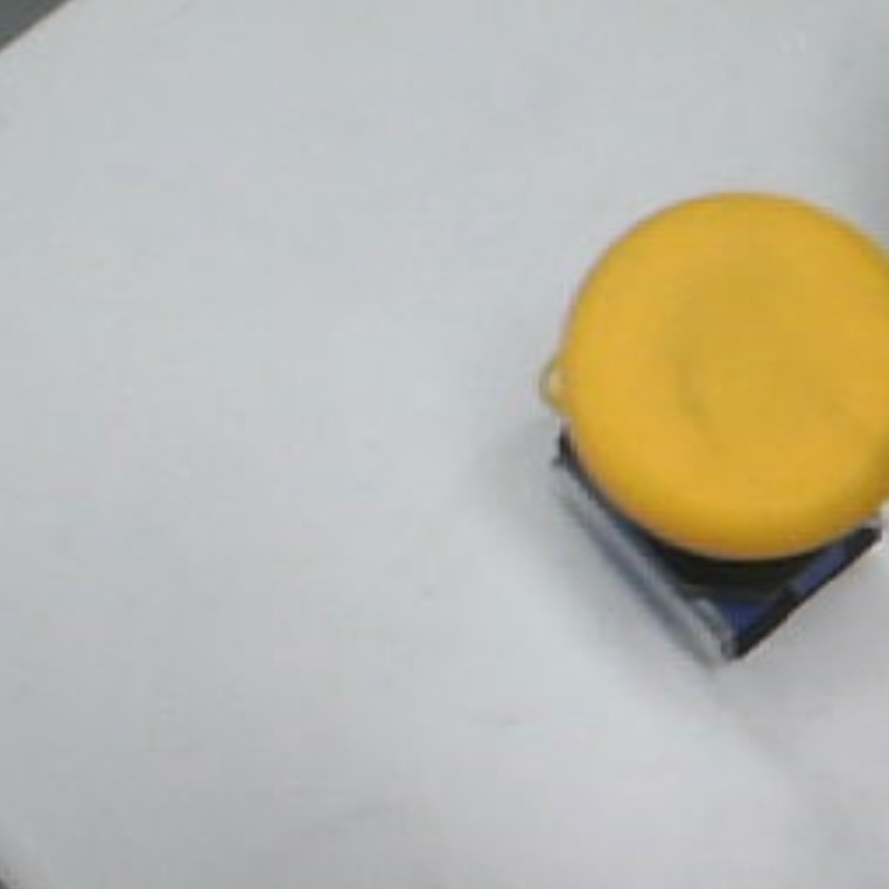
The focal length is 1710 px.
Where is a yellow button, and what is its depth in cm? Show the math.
Pixel: (747, 369)
Opposite edges: (679, 544), (813, 209)
Size in pixels = sqrt((813 - 679)**2 + (544 - 209)**2) = 361 px
Physical size ~ 3.7 cm
Distance = focal length * physical size / size in pixels = 1710 * 3.7 / 361 = 17.5 cm
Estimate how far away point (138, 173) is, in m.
0.249
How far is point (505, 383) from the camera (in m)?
0.246
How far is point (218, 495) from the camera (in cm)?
24.2
